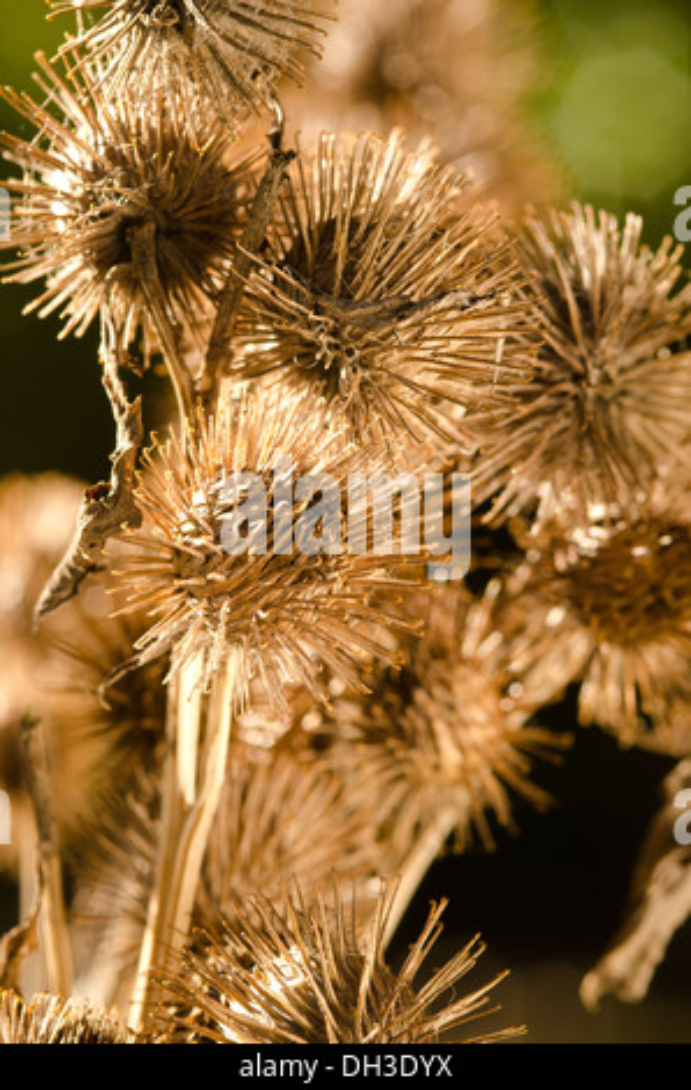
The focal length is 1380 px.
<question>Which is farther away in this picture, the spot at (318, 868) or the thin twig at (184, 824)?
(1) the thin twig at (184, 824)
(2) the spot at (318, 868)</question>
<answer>2</answer>
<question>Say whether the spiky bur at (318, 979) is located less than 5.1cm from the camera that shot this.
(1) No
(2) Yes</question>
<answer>1</answer>
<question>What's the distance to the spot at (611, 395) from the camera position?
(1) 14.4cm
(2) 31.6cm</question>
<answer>1</answer>
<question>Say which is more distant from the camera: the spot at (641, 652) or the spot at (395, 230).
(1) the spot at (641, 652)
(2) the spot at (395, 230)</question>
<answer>1</answer>
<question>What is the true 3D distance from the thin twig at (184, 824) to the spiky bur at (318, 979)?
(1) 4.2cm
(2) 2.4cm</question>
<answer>2</answer>
